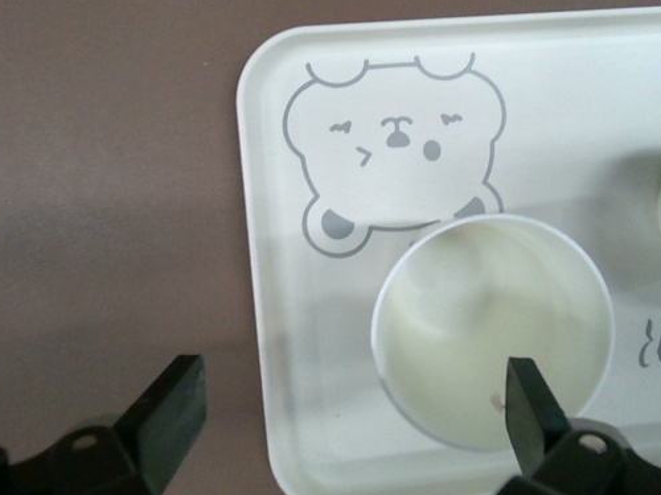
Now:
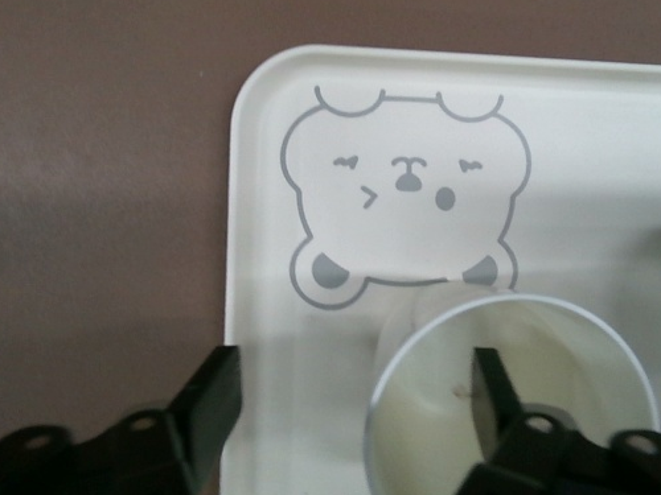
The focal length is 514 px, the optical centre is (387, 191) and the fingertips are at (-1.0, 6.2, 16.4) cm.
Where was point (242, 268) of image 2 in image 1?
[261, 228]
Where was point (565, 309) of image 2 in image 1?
[537, 231]
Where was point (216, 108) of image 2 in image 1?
[222, 93]
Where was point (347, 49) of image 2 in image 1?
[330, 27]
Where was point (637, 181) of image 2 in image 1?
[604, 116]
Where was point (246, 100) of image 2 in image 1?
[247, 83]
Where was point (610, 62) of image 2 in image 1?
[568, 11]
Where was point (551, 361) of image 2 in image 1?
[536, 280]
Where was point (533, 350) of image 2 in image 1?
[518, 274]
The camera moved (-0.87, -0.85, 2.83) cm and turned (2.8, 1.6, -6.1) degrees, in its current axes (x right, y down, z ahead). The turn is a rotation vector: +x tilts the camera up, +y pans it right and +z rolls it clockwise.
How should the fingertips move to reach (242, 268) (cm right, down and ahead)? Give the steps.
Same point in image 1: (261, 228)
Lens distortion: small
Without the rotation = (261, 228) rotated by (-2.8, -1.6, 6.1) degrees = (241, 239)
Parallax in y = 239 - 268 = -29 px
Pixels from centre = 239 - 191 = 48 px
Depth = (focal length × move down - pixels from centre × move ahead) / parallax = (514 × (-0.85) - 48 × 2.83) / (-29) = (-436.9 - 135.84) / (-29) = -572.74 / (-29) = 19.7 cm
Right of the camera = (x - centre x) × depth / focal length = (242 - 387) × 19.7 / 514 = -5.6 cm
Down from the camera = (y - centre y) × depth / focal length = (268 - 191) × 19.7 / 514 = 3.0 cm
From the fingertips = (right, down, depth) - fingertips = (-5.6, 3.0, 19.7) - (-1.0, 6.2, 16.4) = (-4.6, -3.2, 3.3) cm
Would the fingertips close on that exact spot? no
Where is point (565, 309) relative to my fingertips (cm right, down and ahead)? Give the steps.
Same point in image 1: (537, 231)
Lens distortion: small
Without the rotation = (537, 231) rotated by (-2.8, -1.6, 6.1) degrees = (516, 271)
Parallax in x = 516 - 565 = -49 px
Pixels from centre = 516 - 387 = 129 px
Depth = (focal length × move right - pixels from centre × move ahead) / parallax = (514 × (-0.87) - 129 × 2.83) / (-49) = (-447.18 - 365.07) / (-49) = -812.25 / (-49) = 16.6 cm
Right of the camera = (x - centre x) × depth / focal length = (565 - 387) × 16.6 / 514 = 5.7 cm
Down from the camera = (y - centre y) × depth / focal length = (309 - 191) × 16.6 / 514 = 3.8 cm
From the fingertips = (right, down, depth) - fingertips = (5.7, 3.8, 16.6) - (-1.0, 6.2, 16.4) = (6.7, -2.4, 0.2) cm
Would the fingertips close on that exact spot? no
